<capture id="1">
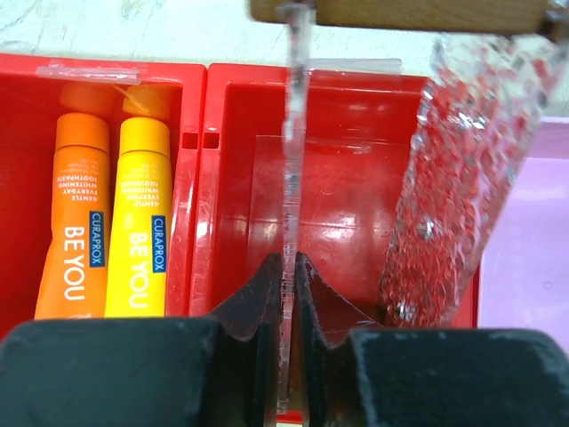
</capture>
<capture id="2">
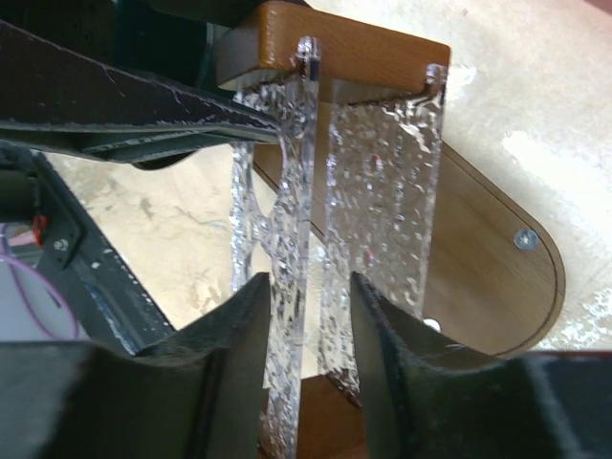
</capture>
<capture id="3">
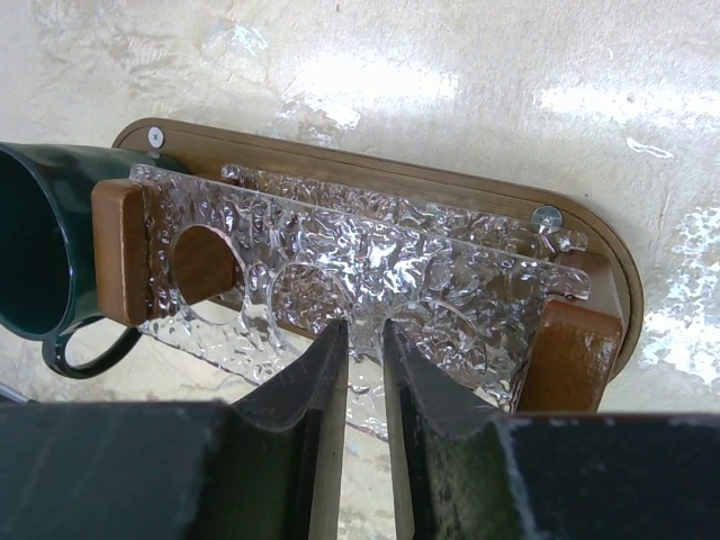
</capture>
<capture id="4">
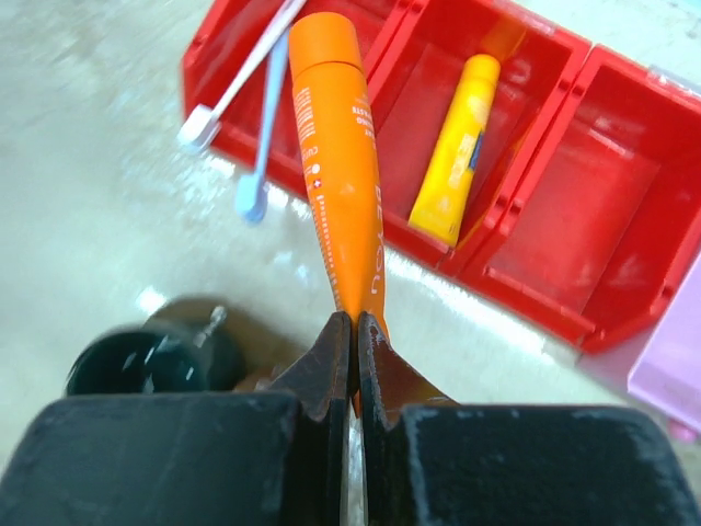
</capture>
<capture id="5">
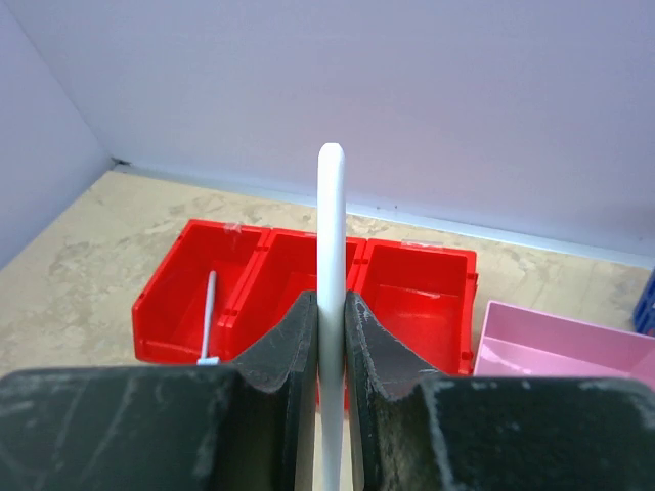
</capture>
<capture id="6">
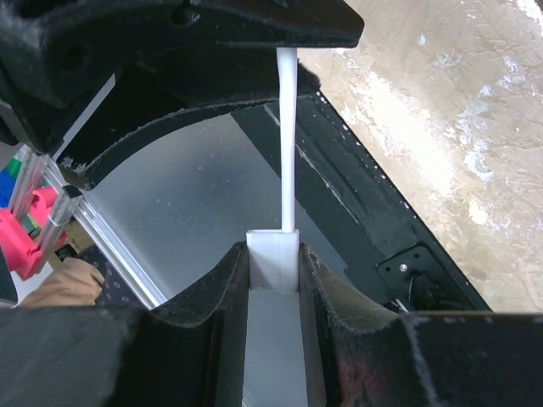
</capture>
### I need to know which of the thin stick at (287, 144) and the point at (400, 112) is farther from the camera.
the point at (400, 112)

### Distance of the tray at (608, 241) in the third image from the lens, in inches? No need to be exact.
7 in

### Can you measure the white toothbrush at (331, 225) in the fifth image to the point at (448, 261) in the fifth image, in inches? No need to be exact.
13 in

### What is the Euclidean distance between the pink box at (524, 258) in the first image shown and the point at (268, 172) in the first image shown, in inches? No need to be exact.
7 in

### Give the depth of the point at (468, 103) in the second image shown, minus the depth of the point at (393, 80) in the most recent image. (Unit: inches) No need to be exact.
-4 in

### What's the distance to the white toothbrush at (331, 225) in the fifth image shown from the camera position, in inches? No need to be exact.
5 in

